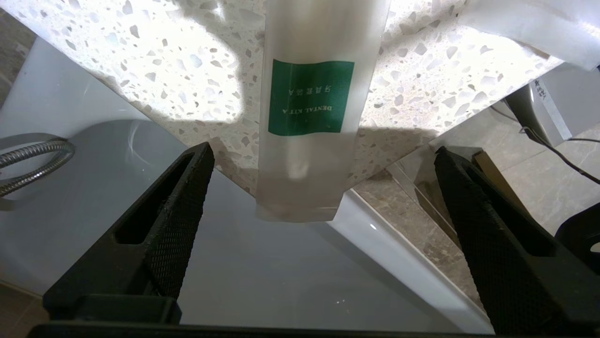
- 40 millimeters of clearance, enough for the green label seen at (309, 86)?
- yep
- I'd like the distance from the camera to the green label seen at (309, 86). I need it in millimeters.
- I'd estimate 109 millimeters.
